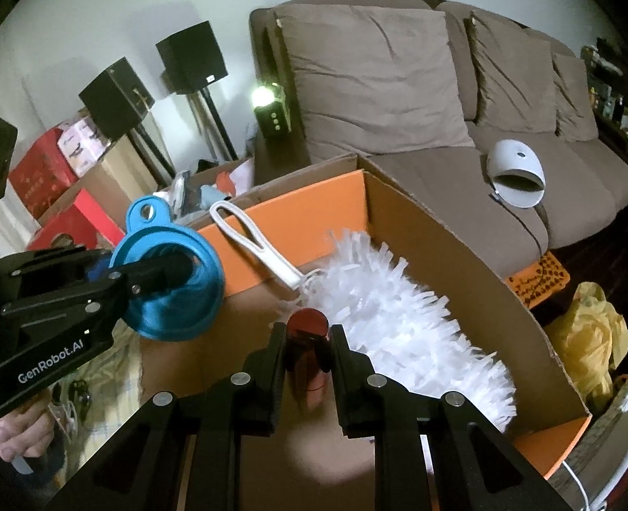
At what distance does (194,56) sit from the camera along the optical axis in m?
0.53

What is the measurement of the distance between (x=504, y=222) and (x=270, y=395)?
60.4 centimetres

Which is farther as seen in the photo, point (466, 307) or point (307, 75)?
point (307, 75)

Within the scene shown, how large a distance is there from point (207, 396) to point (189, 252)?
7.2 cm

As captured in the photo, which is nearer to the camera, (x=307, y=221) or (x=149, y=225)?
(x=149, y=225)

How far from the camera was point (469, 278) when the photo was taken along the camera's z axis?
0.537 feet

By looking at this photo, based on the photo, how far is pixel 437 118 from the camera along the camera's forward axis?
2.032 ft

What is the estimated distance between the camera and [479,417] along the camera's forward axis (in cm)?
5.3

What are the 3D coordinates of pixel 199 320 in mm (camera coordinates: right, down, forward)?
(-55, 31, 113)

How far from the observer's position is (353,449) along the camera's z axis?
0.512ft

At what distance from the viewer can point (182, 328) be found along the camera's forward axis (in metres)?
0.11

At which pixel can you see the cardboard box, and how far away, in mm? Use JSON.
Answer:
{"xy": [459, 253], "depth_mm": 169}

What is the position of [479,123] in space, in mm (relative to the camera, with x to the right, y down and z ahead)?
(612, -491, 716)

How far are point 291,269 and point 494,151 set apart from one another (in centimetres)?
65.9

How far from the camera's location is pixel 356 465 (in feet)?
0.48

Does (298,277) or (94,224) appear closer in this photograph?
(298,277)

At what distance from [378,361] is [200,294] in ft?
0.31

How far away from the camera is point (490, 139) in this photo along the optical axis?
0.67 m
